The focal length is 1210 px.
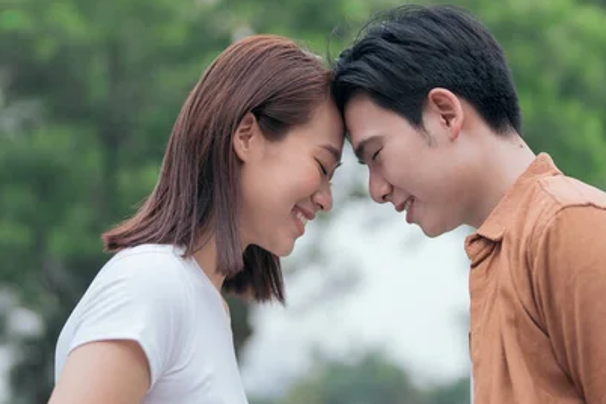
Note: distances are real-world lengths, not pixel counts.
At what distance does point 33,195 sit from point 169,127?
1925 mm

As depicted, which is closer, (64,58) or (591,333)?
(591,333)

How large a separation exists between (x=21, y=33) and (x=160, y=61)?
72.9 inches

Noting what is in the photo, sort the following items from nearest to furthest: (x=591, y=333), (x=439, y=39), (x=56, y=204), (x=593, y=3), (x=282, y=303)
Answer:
(x=591, y=333) → (x=439, y=39) → (x=282, y=303) → (x=56, y=204) → (x=593, y=3)

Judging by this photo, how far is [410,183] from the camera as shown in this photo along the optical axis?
256cm

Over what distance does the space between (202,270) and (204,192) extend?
0.17 metres

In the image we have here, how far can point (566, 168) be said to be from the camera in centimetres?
1549

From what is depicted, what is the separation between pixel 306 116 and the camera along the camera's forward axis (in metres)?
2.69

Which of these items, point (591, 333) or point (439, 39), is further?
point (439, 39)

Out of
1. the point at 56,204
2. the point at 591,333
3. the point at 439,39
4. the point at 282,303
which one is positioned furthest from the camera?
the point at 56,204

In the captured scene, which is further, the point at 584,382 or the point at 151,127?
the point at 151,127

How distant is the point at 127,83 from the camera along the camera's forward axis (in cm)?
1596

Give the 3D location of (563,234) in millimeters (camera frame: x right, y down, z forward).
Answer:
(447, 56, 2061)

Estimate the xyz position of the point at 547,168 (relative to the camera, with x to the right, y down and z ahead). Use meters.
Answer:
(0.49, -0.07, 2.41)

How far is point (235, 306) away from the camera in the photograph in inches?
608

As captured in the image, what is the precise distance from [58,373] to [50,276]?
1463 cm

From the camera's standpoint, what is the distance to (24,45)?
1524 cm

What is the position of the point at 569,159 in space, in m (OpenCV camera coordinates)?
(3.47, -0.56, 15.62)

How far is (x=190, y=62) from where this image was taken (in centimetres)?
1611

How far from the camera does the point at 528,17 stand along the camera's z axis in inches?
623

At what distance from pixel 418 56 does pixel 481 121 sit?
0.19 m

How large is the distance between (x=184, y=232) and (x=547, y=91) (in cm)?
1402

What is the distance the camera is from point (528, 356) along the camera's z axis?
2.11 m
